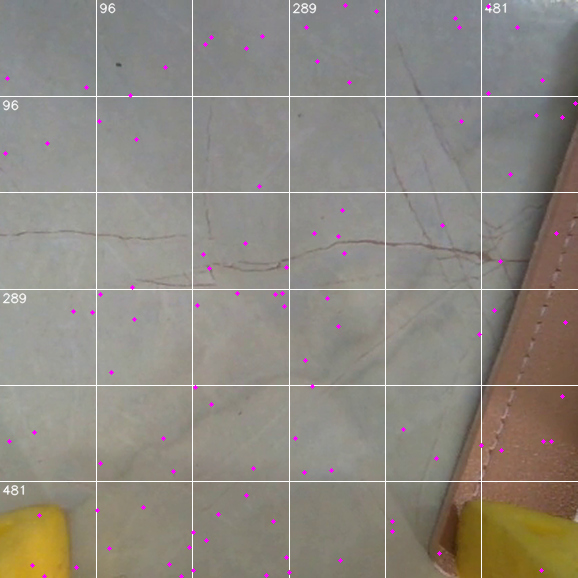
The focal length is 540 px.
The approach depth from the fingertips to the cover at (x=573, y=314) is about 1.4cm.
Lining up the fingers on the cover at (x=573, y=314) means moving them 5.3cm to the right and 3.5cm up.
